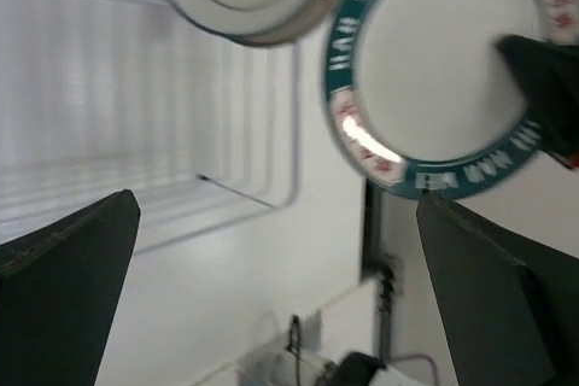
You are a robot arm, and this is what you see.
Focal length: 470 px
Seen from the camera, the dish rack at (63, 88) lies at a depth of 0.413 m.
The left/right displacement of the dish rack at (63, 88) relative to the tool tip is 0.196 m to the left.
